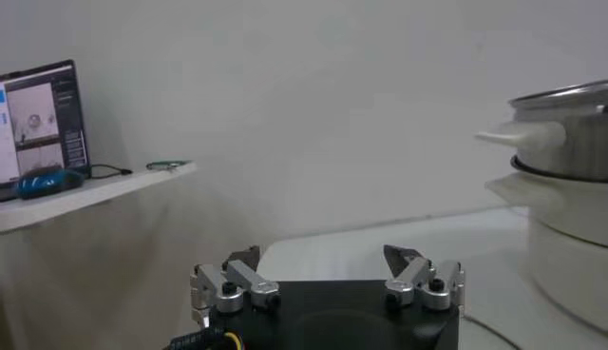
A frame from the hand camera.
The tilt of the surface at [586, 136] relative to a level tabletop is 89 deg.
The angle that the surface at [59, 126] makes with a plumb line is 10 deg.
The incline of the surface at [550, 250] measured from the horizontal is 88 deg.
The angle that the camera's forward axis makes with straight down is 81 deg.
